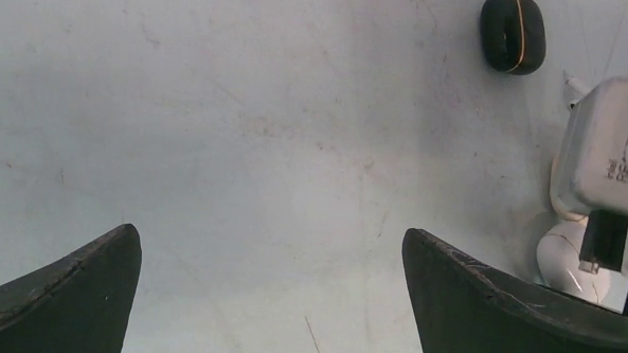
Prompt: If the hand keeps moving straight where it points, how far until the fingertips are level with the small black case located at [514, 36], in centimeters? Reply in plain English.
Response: Looking down the gripper's axis, the fingertips are behind the small black case located at [514, 36] by 16.9 centimeters.

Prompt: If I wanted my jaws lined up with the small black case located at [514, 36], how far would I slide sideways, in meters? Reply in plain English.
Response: With respect to the gripper tips, the lateral displacement of the small black case located at [514, 36] is 0.152 meters right.

